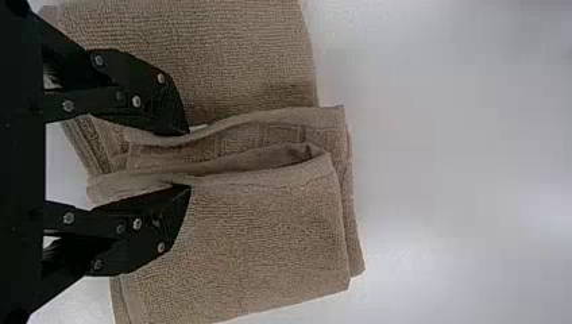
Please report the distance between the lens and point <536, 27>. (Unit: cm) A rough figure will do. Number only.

29

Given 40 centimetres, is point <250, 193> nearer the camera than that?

Yep

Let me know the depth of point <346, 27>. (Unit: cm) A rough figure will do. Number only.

24

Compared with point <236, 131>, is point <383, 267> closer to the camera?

Nope

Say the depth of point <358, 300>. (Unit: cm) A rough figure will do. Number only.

31

